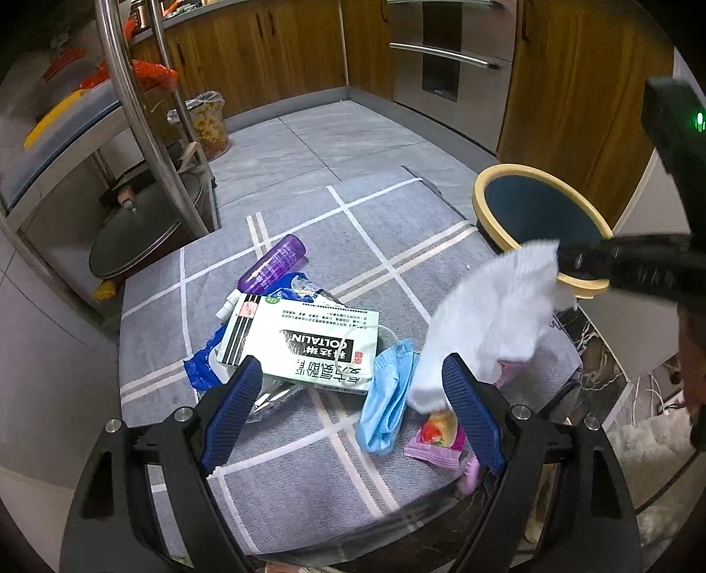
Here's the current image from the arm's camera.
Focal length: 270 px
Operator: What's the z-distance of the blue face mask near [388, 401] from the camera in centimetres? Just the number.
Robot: 17.9
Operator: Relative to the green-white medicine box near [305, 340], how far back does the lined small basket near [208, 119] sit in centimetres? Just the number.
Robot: 66.7
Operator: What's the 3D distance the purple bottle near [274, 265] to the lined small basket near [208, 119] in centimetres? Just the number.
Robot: 106.0
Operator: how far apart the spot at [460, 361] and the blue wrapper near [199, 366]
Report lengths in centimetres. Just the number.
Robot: 23.5
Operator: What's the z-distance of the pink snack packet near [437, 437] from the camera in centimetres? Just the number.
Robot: 17.5
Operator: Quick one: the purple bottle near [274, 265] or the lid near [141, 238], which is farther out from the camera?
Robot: lid
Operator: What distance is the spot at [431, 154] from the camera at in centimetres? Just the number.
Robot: 89.0
